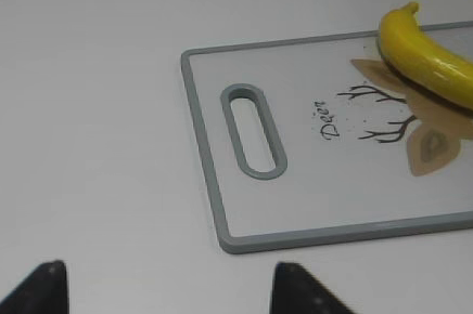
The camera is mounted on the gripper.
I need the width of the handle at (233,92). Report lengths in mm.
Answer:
39 mm
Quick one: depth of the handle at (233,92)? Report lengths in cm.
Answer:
47.7 cm
